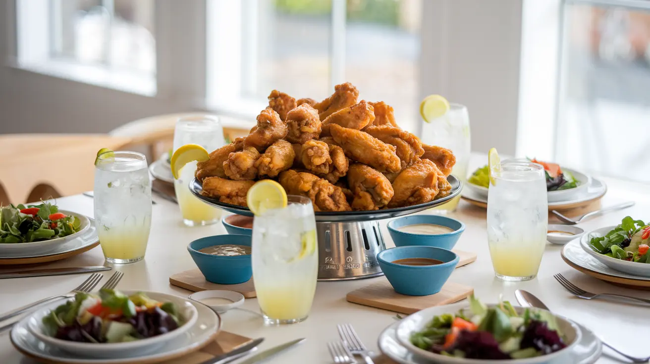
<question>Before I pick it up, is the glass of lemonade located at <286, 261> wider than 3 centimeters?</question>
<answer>yes</answer>
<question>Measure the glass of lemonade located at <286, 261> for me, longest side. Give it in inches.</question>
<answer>5.9 inches</answer>
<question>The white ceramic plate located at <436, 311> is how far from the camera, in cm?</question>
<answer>129.0 centimeters</answer>
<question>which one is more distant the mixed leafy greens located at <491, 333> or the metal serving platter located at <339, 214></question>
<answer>the metal serving platter</answer>
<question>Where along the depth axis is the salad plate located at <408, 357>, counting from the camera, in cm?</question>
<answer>122.2 centimeters</answer>
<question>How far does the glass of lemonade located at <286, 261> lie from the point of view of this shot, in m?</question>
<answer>1.330 meters</answer>
